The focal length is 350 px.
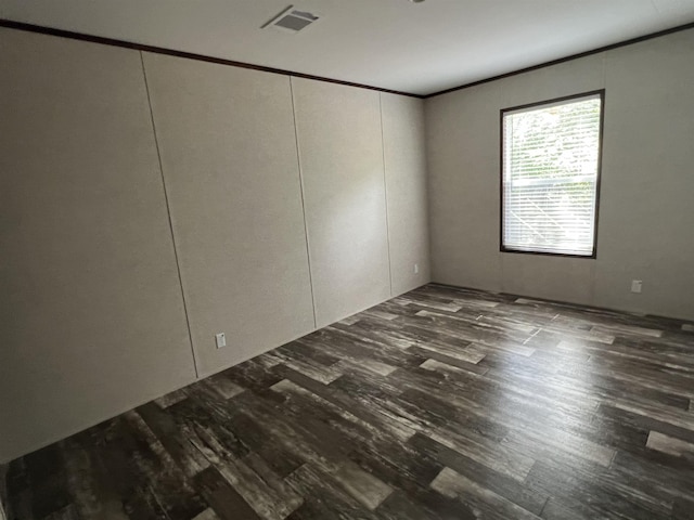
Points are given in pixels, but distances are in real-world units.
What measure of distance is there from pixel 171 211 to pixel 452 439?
2.58 m

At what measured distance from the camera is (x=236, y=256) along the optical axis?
3168mm

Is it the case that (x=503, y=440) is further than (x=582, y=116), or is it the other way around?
(x=582, y=116)

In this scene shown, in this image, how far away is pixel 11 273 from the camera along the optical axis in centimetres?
214

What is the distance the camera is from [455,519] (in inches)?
62.5

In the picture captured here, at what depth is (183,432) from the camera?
2.35m

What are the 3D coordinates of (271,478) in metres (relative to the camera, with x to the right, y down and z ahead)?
(-0.41, 1.20, 1.91)

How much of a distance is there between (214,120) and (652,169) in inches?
162

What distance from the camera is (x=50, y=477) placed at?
6.71 ft

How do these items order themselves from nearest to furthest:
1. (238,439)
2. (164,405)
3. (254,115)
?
1. (238,439)
2. (164,405)
3. (254,115)

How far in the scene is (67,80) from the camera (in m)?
2.26

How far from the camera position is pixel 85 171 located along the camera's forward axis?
2.36 m

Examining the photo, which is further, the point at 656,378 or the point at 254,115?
the point at 254,115

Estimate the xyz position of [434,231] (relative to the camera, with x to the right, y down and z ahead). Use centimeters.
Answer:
(132, -43, 526)

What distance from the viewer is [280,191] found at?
343cm

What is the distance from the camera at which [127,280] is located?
258 centimetres

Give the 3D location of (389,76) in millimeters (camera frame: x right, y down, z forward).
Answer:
(469, -2012, 3809)

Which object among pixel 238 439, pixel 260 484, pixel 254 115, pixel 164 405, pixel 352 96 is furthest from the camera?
pixel 352 96

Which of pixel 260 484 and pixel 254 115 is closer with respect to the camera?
pixel 260 484

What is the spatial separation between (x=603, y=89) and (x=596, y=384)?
2.89 metres

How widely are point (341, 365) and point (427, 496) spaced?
1468mm

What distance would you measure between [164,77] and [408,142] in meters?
3.14

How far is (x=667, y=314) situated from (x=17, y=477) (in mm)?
5411
